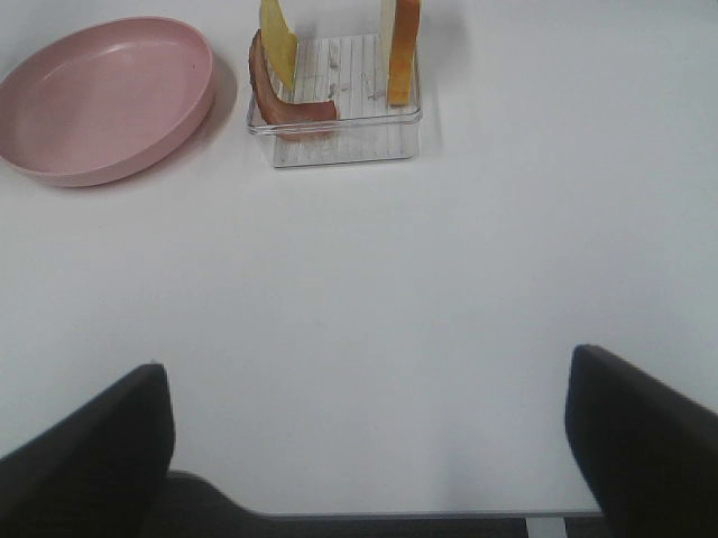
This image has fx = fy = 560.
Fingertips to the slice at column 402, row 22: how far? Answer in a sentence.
The gap is 362 mm.
